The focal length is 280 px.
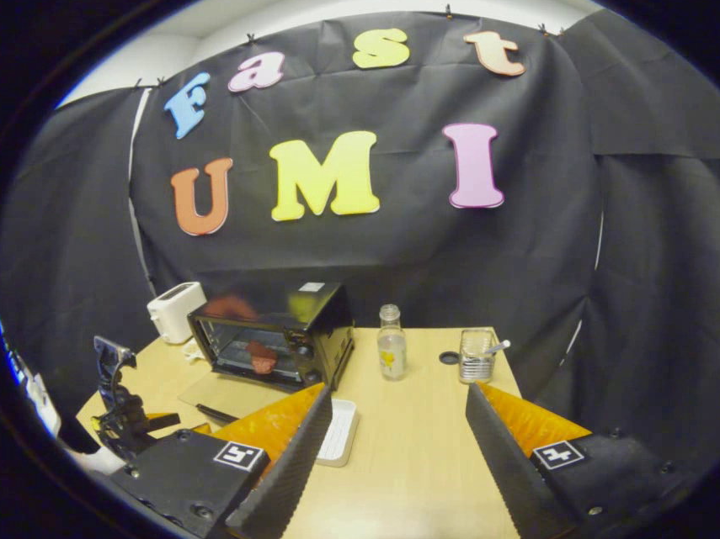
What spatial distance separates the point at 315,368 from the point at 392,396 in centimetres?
16.6

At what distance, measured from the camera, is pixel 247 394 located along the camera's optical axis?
1.715ft

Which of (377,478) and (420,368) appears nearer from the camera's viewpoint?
(377,478)

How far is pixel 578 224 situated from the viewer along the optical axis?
63.8 centimetres

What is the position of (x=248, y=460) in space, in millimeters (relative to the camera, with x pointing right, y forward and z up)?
(-40, 61, -69)

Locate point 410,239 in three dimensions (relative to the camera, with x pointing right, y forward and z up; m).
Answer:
(0.148, 0.790, 0.103)

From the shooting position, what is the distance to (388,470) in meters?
0.305

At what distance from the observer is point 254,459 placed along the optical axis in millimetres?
63

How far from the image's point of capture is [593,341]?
61.5cm

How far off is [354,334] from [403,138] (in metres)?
0.674

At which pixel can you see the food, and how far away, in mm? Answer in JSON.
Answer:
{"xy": [262, 357], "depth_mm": 604}

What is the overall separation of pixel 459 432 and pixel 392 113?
938 millimetres

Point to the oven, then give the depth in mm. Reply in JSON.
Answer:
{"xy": [326, 333], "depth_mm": 523}

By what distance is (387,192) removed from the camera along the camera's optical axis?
0.775 metres

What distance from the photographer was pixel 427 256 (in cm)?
79.1

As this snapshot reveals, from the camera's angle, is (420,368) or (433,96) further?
(433,96)

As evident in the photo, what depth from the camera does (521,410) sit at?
0.295ft

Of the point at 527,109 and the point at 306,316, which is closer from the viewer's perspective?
the point at 306,316

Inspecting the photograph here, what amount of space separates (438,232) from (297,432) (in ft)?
2.456
